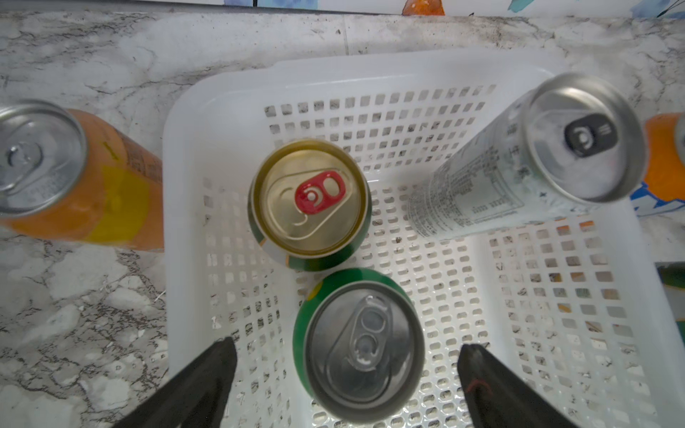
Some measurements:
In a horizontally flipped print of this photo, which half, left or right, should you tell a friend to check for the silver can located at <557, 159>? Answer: left
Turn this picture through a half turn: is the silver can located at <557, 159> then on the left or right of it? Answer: left
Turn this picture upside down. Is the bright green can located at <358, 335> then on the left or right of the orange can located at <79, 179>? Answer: left
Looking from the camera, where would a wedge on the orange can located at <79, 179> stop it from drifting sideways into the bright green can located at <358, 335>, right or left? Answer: right
